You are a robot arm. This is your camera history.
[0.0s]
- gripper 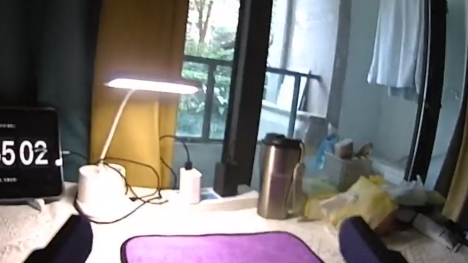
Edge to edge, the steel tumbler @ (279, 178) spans 8.0 cm.
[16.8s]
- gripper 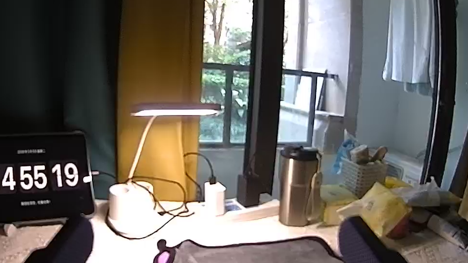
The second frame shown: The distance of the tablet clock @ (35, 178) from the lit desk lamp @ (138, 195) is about 21.4 cm.
